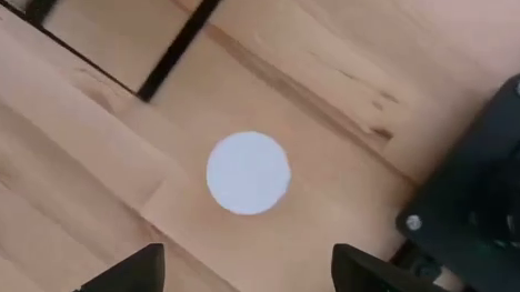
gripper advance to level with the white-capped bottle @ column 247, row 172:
9 cm
